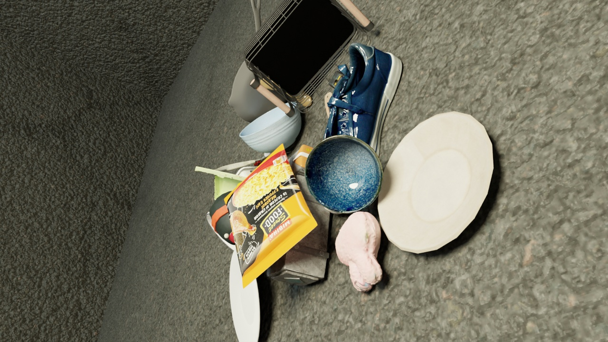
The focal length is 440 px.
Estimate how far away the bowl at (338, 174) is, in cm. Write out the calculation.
Edge pixels: (343, 135), (343, 213)
Actual size parallel to the image plane ≈ 11.6 cm
Size in pixels = 213 − 135 = 78 px
Depth = focal length × actual size / size in pixels = 440 × 11.6 / 78 = 65.4 cm
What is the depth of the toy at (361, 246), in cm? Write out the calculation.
Edge pixels: (359, 211), (362, 292)
Actual size parallel to the image plane ≈ 11.5 cm
Size in pixels = √((362 − 359)² + (292 − 211)²) = 81 px
Depth = focal length × actual size / size in pixels = 440 × 11.5 / 81 = 62.5 cm
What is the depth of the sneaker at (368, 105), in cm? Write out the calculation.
Edge pixels: (374, 46), (348, 135)
Actual size parallel to the image plane ≈ 15.3 cm
Size in pixels = √((374 − 348)² + (135 − 46)²) = 93 px
Depth = focal length × actual size / size in pixels = 440 × 15.3 / 93 = 72.4 cm
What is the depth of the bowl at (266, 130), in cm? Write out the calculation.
Edge pixels: (246, 143), (300, 112)
Actual size parallel to the image plane ≈ 14.4 cm
Size in pixels = √((300 − 246)² + (143 − 112)²) = 62 px
Depth = focal length × actual size / size in pixels = 440 × 14.4 / 62 = 102.2 cm
